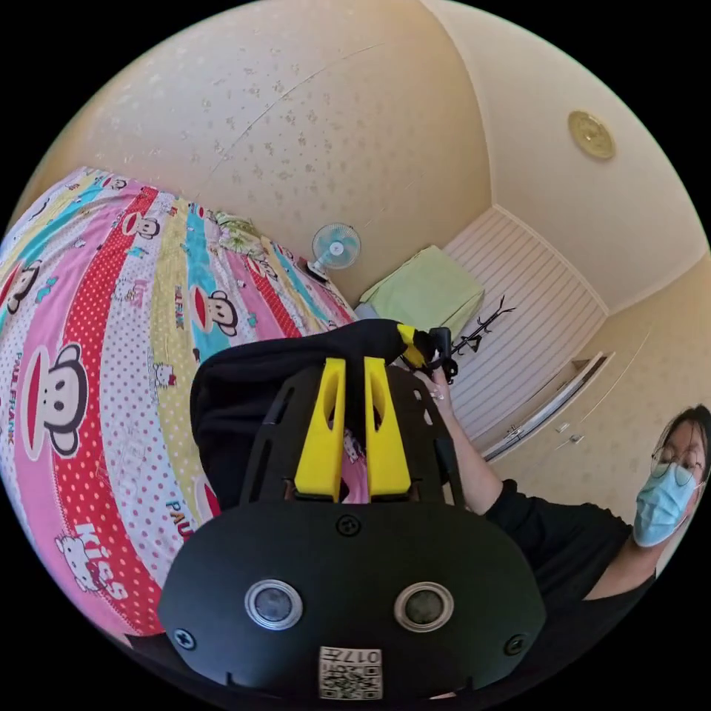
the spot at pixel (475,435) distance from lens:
2179mm
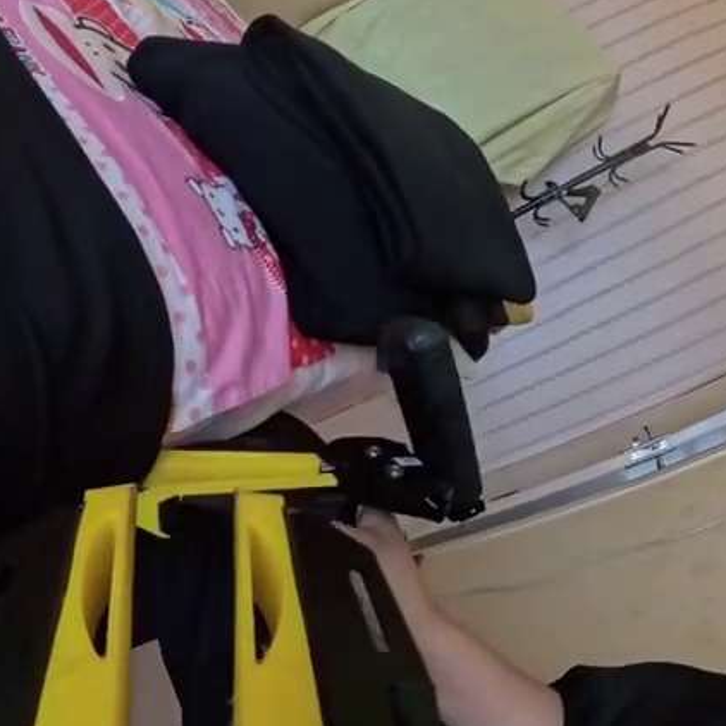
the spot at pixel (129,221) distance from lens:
295mm
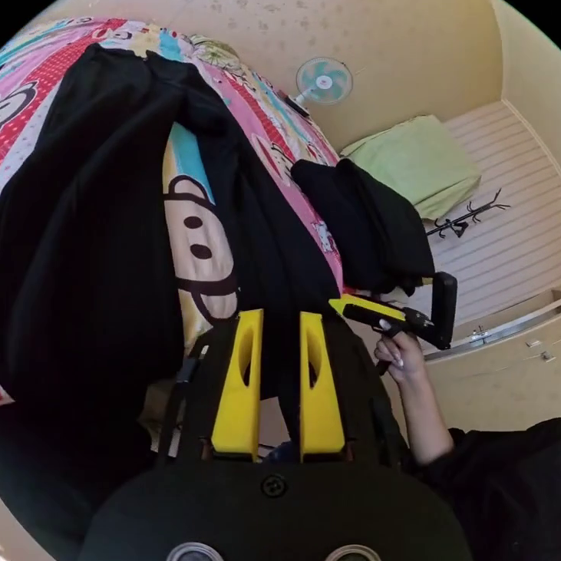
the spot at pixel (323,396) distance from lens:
71mm
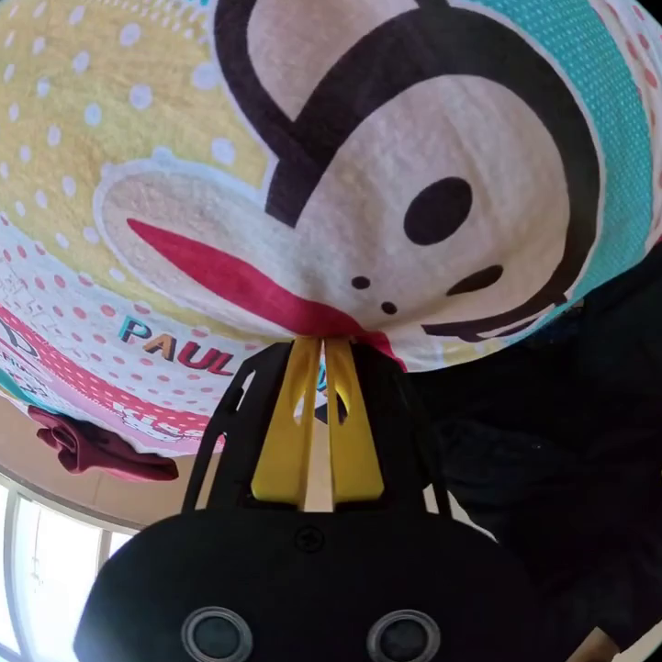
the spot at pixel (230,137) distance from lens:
56mm
